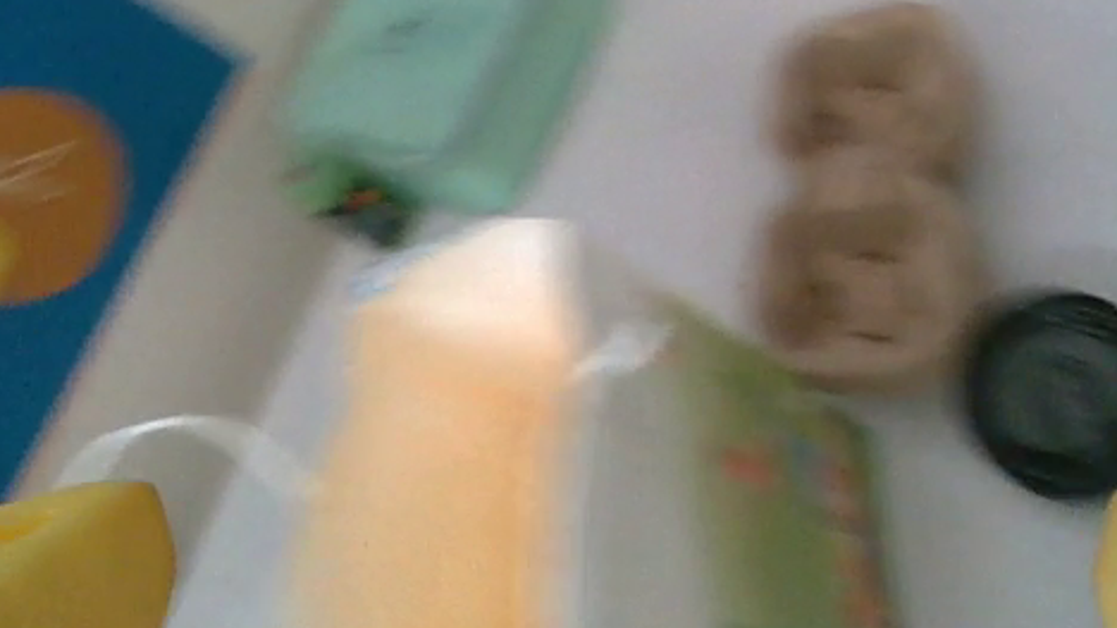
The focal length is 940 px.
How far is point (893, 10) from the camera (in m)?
0.517
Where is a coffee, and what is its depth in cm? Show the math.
Pixel: (1068, 388)
Edge pixels: (1065, 292), (1065, 500)
Apparent span = 500 - 292 = 208 px
Physical span ≈ 9.0 cm
Distance from the camera = focal length × physical span / apparent span = 940 × 9.0 / 208 = 40.7 cm
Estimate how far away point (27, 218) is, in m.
0.705
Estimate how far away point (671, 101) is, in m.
0.695
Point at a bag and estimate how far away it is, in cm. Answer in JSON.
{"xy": [578, 555], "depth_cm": 25.6}
